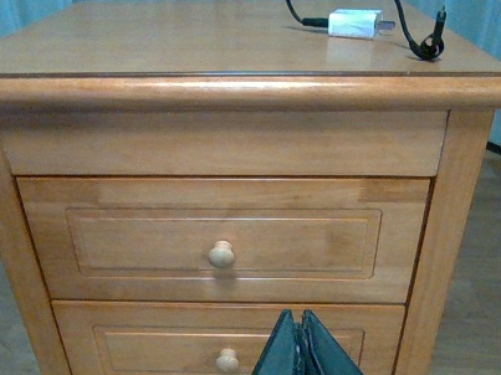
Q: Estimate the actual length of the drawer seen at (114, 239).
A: 0.363 m
